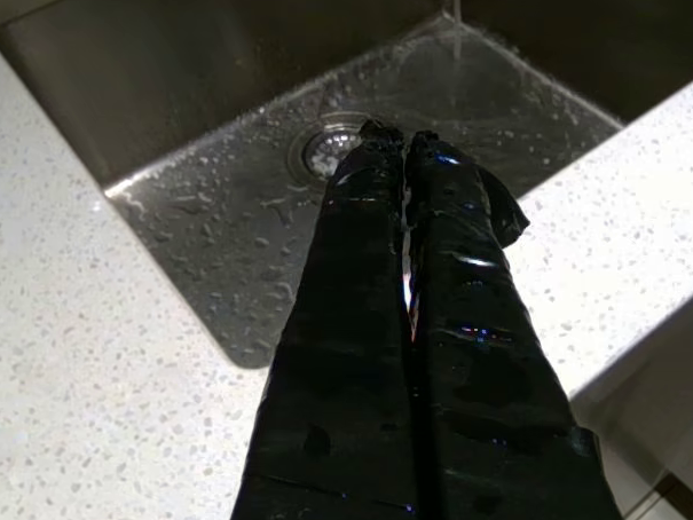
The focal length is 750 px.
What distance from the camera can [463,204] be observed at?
11.6 centimetres

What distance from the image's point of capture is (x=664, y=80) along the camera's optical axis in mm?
678

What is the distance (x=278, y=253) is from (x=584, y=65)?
1.185 feet

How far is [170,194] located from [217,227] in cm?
6.4

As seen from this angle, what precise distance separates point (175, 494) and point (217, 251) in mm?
374

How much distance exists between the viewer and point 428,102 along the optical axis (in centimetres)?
77.3

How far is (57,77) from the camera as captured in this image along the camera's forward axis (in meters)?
0.61

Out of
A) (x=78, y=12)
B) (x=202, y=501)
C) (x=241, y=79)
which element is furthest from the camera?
(x=241, y=79)

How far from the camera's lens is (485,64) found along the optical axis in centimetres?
79.9

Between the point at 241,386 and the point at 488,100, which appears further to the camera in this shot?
the point at 488,100

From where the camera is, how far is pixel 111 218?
1.369 ft

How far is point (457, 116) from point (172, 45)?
29.1cm

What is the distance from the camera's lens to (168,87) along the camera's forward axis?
0.70m

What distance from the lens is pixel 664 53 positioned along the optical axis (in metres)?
0.66

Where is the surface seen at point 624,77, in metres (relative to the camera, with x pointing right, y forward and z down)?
(0.265, 0.713, -0.175)

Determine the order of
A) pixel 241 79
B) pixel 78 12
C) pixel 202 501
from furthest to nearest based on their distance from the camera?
pixel 241 79 > pixel 78 12 > pixel 202 501

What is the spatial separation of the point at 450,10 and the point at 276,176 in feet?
0.98

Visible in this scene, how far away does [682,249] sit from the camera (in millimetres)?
383

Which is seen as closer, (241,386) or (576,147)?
(241,386)

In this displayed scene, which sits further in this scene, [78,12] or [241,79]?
[241,79]

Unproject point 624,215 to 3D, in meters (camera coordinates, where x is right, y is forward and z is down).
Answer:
(0.146, 0.397, -0.024)

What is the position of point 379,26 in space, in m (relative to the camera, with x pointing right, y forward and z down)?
(0.035, 0.811, -0.256)

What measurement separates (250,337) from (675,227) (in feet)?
1.13
